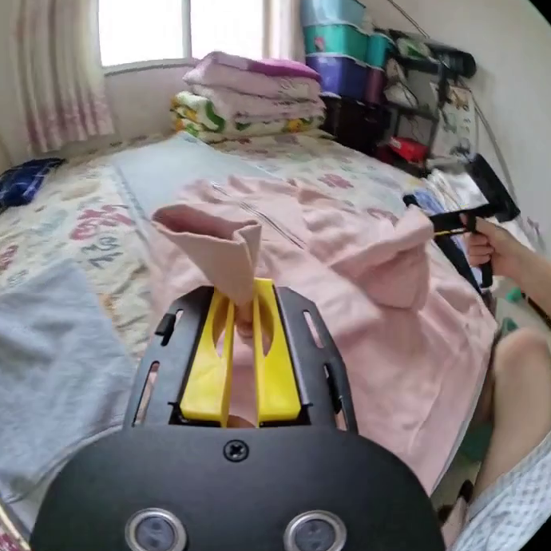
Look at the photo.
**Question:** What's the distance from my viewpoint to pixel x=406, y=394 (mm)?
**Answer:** 392 mm.

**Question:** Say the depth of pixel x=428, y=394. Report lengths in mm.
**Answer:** 392 mm.

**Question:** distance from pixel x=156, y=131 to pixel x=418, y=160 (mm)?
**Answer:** 3032 mm.

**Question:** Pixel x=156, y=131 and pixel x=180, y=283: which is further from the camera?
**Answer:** Pixel x=156, y=131.

